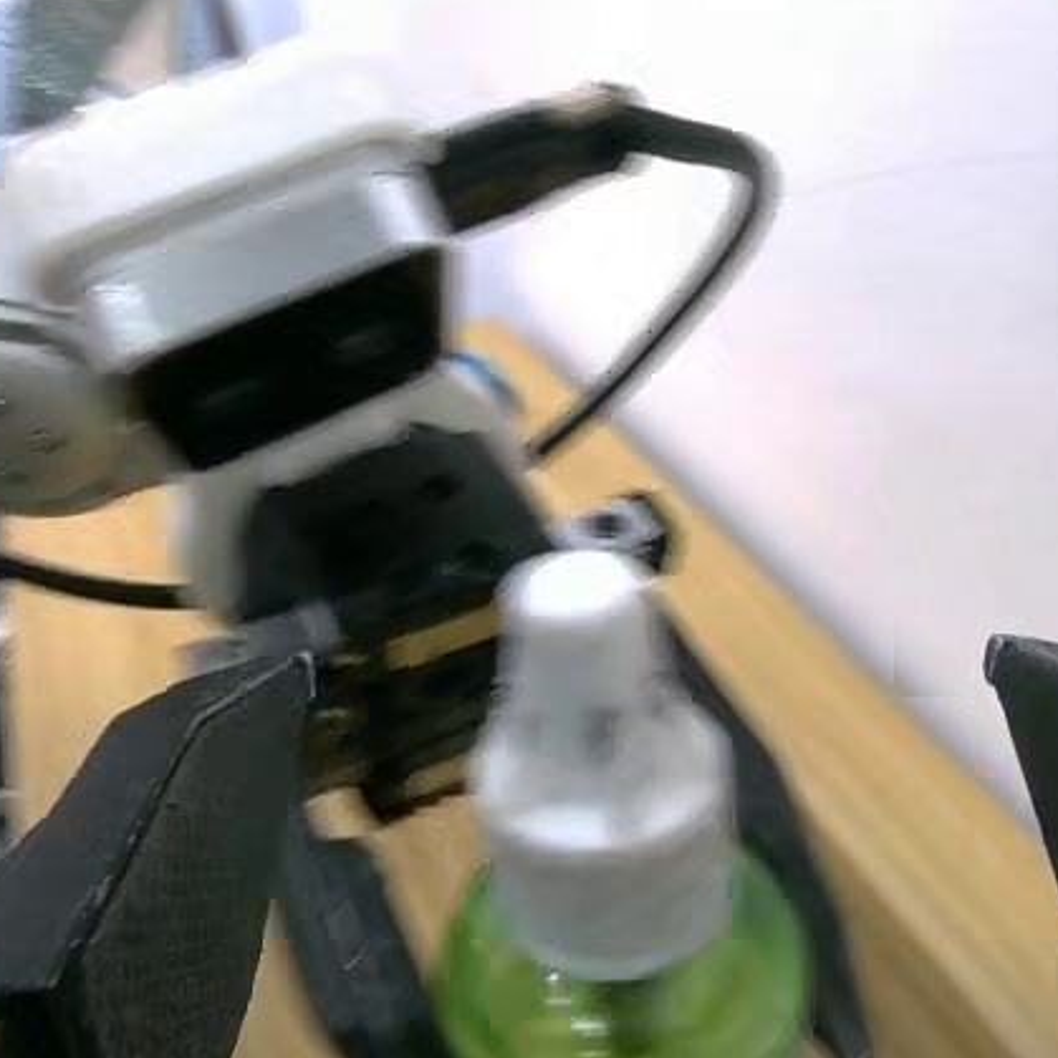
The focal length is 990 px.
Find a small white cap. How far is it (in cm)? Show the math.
Position in the image: (602, 778)
Edge pixels: (472, 793), (724, 738)
Size in the image = sqrt((724 - 472)**2 + (793 - 738)**2) = 258 px
Actual size ~ 2.8 cm
Distance from the camera = focal length * actual size / size in the image = 990 * 2.8 / 258 = 10.7 cm
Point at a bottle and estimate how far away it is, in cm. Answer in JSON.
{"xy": [624, 968], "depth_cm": 11.1}
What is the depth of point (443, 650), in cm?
14.3
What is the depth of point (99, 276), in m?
0.107
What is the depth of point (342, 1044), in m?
0.112
